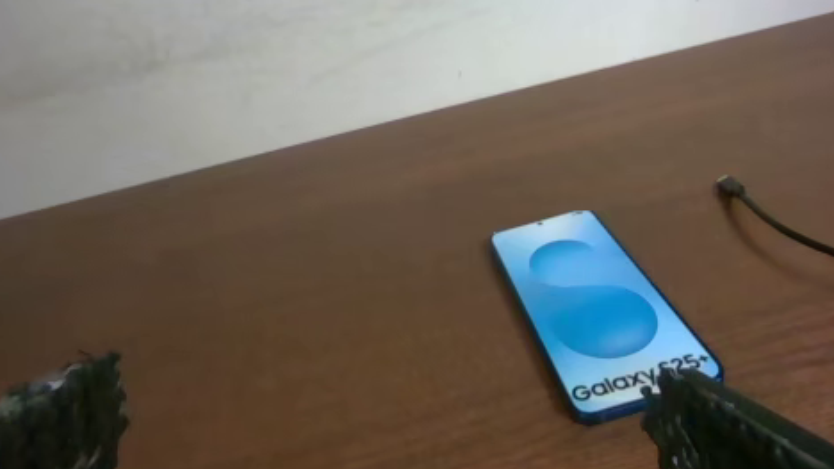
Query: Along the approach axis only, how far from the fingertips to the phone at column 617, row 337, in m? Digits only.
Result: 0.170
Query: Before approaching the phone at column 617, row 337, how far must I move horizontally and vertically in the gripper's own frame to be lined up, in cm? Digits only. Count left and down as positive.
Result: [-11.7, 13.3]
